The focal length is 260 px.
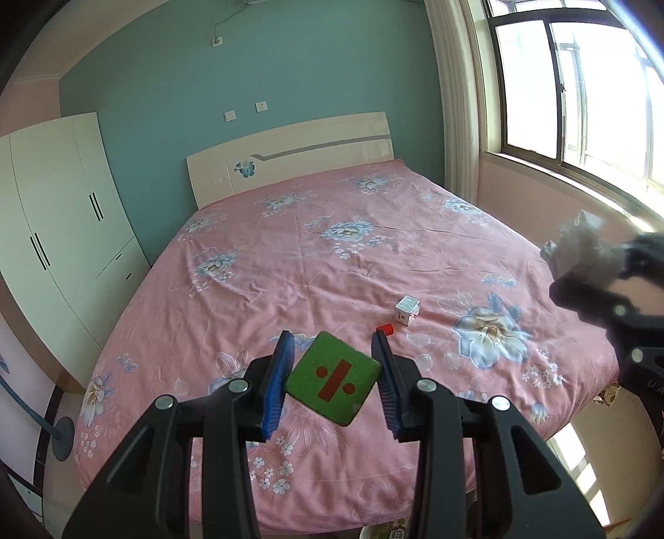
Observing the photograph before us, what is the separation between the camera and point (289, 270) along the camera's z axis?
0.899 metres

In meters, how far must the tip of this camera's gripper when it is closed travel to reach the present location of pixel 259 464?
0.425

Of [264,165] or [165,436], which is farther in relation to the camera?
[264,165]

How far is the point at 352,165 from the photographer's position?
80.31 inches

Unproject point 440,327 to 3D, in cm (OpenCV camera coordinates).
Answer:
(26.0, 12.7, 57.8)

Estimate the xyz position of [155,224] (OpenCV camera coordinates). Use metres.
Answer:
(-1.796, -0.514, 2.035)

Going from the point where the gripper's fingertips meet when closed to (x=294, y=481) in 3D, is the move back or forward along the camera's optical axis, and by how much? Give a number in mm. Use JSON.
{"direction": "forward", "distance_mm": 205}

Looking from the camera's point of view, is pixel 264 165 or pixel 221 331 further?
pixel 264 165

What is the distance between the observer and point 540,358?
42.4cm

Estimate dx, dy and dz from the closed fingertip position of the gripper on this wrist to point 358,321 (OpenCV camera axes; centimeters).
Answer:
(6.1, 8.5, 51.7)

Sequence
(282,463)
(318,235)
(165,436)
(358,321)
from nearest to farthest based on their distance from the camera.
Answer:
(165,436), (282,463), (358,321), (318,235)

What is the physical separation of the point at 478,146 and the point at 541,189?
0.677 metres

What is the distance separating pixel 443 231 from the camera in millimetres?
948

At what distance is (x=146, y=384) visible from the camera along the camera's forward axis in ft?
1.750

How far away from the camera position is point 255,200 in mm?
1729

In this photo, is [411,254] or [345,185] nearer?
[411,254]

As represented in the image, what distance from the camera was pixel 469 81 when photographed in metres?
1.299

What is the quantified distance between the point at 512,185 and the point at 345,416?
6.509ft

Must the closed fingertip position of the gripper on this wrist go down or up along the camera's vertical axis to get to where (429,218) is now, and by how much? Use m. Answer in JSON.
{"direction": "up", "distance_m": 0.290}

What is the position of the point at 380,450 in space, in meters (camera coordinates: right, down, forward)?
(0.081, 0.308, 0.367)

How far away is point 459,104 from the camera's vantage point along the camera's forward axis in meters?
1.483

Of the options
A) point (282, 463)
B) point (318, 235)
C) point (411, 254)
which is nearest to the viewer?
point (282, 463)

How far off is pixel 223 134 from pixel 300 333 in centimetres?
194.5

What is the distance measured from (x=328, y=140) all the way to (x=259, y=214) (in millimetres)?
952

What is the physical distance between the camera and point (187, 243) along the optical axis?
1354 millimetres

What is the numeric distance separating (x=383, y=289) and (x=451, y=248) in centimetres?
33.5

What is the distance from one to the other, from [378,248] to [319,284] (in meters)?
0.267
